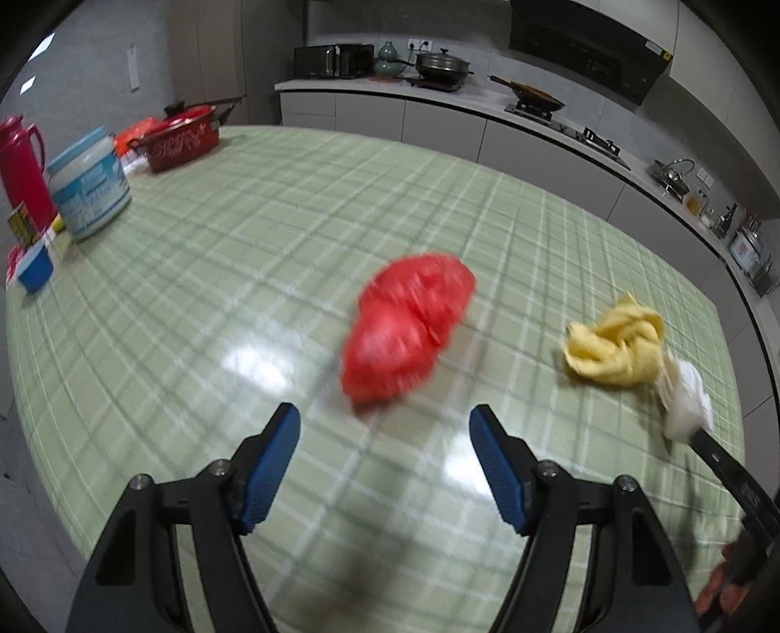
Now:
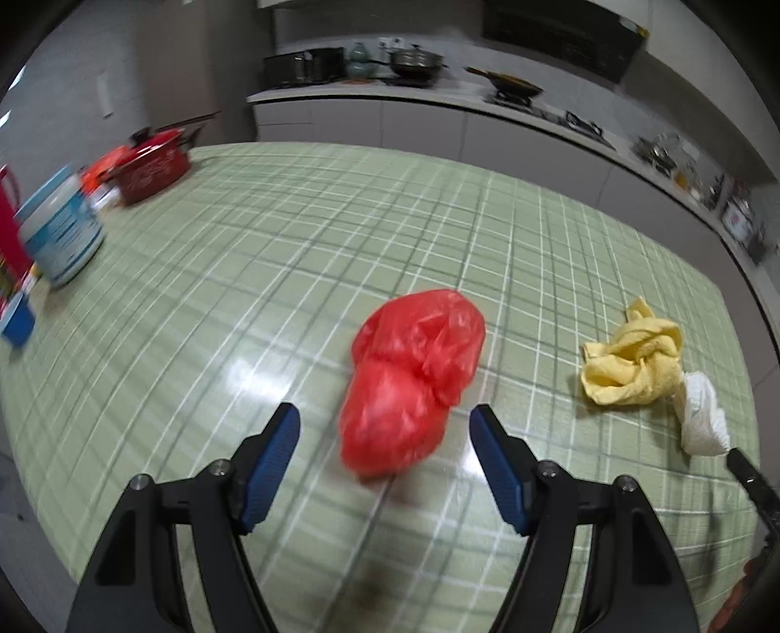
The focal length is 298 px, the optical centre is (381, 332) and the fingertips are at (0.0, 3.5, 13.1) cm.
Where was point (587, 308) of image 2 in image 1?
[576, 297]
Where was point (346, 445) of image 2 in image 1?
[347, 369]
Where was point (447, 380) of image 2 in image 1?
[440, 321]
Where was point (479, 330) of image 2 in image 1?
[471, 287]
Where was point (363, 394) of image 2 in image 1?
[366, 327]
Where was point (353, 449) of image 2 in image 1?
[354, 372]
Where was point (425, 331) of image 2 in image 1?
[424, 281]
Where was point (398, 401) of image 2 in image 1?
[396, 331]
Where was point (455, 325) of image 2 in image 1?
[451, 280]
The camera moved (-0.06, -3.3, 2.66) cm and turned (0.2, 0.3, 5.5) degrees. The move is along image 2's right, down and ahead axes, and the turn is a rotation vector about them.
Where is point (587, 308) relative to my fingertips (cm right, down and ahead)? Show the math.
In image 1: (576, 297)
Lens distortion: too large to triangulate
Depth by eye ≈ 24.0 cm
Right of the camera ≈ 20.1 cm
Down from the camera ≈ -2.3 cm
From the fingertips = (right, down, depth) − fingertips = (20.1, -2.3, 24.0) − (0.0, 3.5, 13.1) = (20.1, -5.8, 10.9) cm
Between the fingers? no
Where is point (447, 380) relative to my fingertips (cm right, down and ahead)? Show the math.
In image 1: (440, 321)
Lens distortion: small
Without the rotation = (440, 321) rotated by (-0.2, -0.3, -5.5) degrees = (437, 317)
Disparity in y = 317 − 380 = -63 px
Pixels from centre = 317 − 332 = -15 px
Depth = (focal length × move down − pixels from centre × move ahead) ÷ disparity = (298 × (-3.3) − (-15) × 2.66) ÷ (-63) = (-983.4 − (-39.9)) ÷ (-63) = -943.5 ÷ (-63) = 15.0 cm
Right of the camera = (x − centre x) × depth ÷ focal length = (447 − 381) × 15.0 ÷ 298 = 3.3 cm
Down from the camera = (y − centre y) × depth ÷ focal length = (380 − 332) × 15.0 ÷ 298 = 2.4 cm
From the fingertips = (right, down, depth) − fingertips = (3.3, 2.4, 15.0) − (0.0, 3.5, 13.1) = (3.3, -1.1, 1.9) cm
Between the fingers? no
